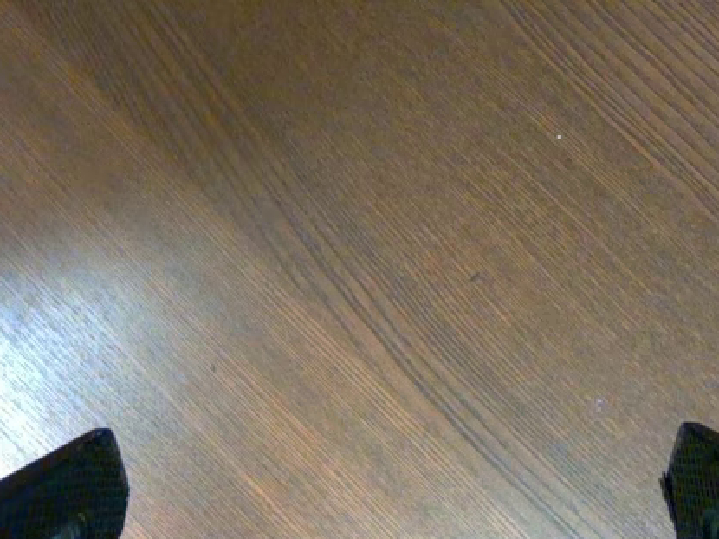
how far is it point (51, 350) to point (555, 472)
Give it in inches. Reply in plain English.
Roughly 11.6 inches in a straight line.
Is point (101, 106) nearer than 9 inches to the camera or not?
No
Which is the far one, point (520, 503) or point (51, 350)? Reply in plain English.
Point (51, 350), I'd say.
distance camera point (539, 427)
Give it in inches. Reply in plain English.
Estimated at 11.2 inches.
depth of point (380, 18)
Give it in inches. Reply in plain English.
About 11.1 inches.
